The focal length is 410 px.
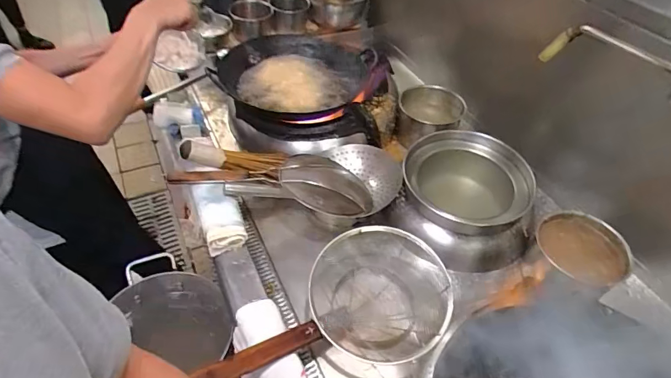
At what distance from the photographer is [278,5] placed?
159.4 cm

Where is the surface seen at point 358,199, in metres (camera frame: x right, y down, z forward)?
(0.058, 0.026, 1.016)

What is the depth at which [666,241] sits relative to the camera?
3.396 ft

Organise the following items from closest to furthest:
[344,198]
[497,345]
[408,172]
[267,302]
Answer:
[497,345] → [267,302] → [344,198] → [408,172]

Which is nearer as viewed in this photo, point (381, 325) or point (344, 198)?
point (381, 325)

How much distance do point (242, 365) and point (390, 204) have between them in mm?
527

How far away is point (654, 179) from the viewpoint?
1011 millimetres

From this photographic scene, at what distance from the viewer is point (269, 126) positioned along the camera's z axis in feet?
3.823

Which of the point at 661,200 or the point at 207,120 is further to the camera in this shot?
the point at 207,120

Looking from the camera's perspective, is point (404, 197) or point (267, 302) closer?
point (267, 302)

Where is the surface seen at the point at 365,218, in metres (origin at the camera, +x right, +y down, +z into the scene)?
(0.075, 0.074, 1.036)

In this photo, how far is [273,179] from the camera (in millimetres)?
1022

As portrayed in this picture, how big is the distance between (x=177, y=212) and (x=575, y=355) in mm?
1633

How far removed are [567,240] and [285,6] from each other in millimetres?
1259

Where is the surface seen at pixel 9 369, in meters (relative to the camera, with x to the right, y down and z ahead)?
(-0.180, 0.100, 0.229)

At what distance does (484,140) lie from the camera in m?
1.081

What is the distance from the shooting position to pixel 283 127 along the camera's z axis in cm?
114.5

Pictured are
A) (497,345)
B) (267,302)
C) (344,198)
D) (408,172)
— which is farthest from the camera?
(408,172)

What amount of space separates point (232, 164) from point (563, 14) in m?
1.267

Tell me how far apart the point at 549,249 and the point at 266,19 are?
115.9 centimetres

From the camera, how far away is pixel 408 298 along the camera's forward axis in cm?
90.6

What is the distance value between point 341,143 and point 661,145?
2.538ft

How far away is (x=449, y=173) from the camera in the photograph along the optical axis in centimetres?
109.0
